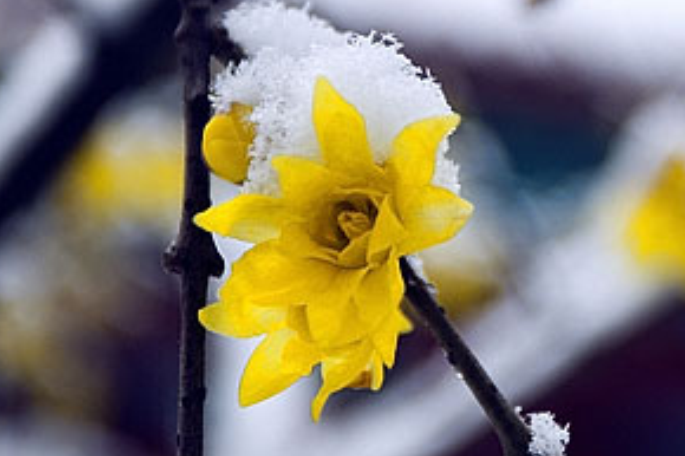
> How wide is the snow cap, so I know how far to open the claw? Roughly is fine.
2 cm, roughly.
